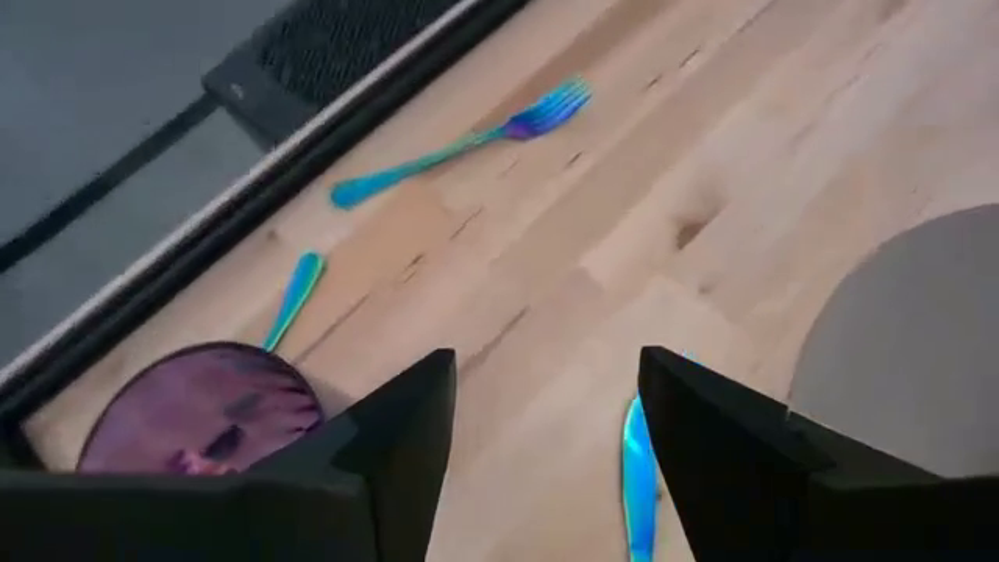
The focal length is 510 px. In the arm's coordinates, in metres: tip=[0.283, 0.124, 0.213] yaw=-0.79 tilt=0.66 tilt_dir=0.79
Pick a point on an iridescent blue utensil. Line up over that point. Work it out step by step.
Iridescent blue utensil: at (567, 99)
Going straight down, the gripper lands at: (526, 422)
Gap right in the image ~ 0.036 m
Gap up in the image ~ 0.238 m
Image right, in the arm's axes = (cos(yaw), sin(yaw)) = (cos(-0.79), sin(-0.79)) = (0.704, -0.710)
Image up, in the arm's axes = (-sin(yaw), cos(yaw)) = (0.710, 0.704)
Move = gap right * image right + gap up * image up = 0.036 * (0.704, -0.710) + 0.238 * (0.710, 0.704) = (0.194, 0.142) m
Goal = tip + move = (0.283, 0.124) + (0.194, 0.142) = (0.477, 0.266) m
Length of the move = sqrt(0.194**2 + 0.142**2) = 0.240 m
Already lined up (within 0.02 m)? 0.240 >= 0.02, so no
